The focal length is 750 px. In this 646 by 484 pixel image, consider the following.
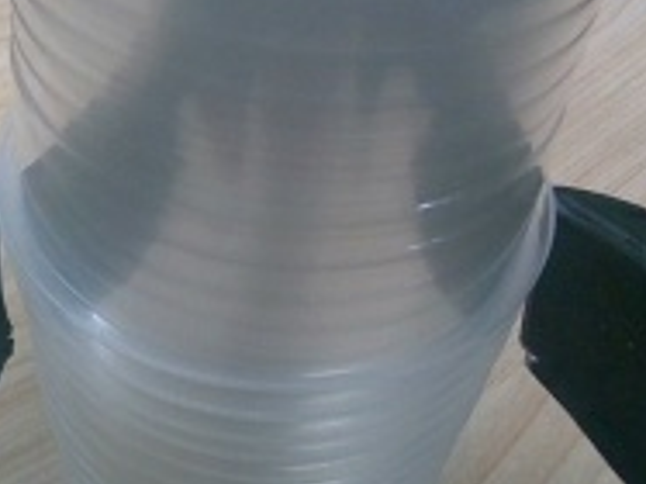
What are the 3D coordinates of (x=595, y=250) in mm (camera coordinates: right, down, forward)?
(30, 1, 91)

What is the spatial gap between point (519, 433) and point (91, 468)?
11.7 centimetres

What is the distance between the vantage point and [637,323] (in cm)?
8.6

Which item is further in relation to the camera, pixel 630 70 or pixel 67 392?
pixel 630 70

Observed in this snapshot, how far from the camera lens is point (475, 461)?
0.584ft

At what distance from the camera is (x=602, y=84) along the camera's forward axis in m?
0.294

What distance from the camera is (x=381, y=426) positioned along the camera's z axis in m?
0.086

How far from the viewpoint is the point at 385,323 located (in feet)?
0.253

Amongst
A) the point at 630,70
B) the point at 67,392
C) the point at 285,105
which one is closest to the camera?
the point at 285,105

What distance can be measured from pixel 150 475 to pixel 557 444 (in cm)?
12.2

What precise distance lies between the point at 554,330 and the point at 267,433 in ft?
0.132

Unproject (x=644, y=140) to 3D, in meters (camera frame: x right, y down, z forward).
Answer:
(0.107, -0.035, 0.273)

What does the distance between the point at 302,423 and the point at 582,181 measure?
7.70 inches

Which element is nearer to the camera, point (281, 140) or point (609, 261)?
point (281, 140)

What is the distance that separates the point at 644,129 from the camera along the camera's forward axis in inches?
10.94

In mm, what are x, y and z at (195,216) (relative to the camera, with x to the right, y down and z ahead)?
(-12, -2, 66)

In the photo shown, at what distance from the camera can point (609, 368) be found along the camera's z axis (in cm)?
9.0

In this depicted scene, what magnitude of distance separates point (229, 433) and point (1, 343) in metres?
0.034

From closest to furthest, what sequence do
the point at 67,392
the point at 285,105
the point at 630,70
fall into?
the point at 285,105 < the point at 67,392 < the point at 630,70

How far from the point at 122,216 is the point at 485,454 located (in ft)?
0.439

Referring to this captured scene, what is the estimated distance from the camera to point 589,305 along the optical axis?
93 millimetres

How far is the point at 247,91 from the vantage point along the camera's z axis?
0.060 m

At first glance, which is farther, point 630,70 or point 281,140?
point 630,70
